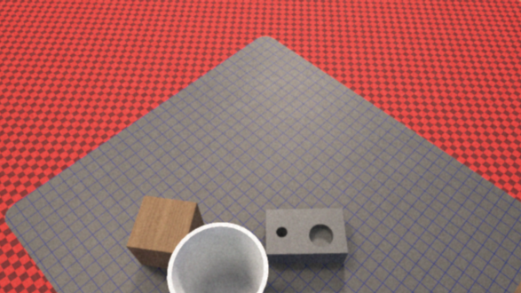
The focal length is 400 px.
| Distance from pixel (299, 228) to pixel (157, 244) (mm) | 135 |
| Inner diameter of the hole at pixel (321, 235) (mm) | 24 |
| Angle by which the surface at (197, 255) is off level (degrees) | 83 |
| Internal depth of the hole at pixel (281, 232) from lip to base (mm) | 18 |
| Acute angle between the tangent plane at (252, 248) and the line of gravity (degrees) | 8 |
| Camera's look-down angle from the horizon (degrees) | 55 |
